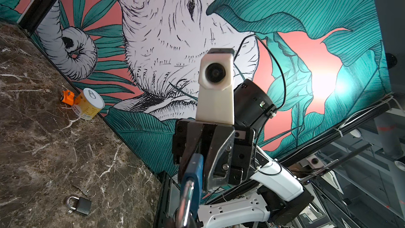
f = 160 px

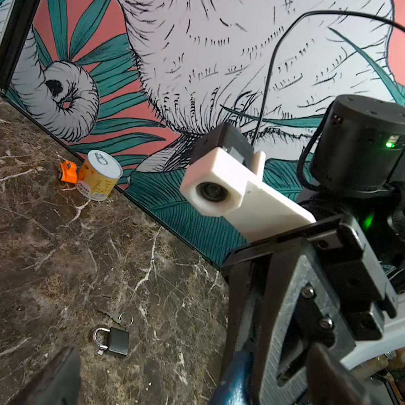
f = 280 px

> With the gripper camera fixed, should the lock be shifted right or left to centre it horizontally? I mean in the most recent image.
right
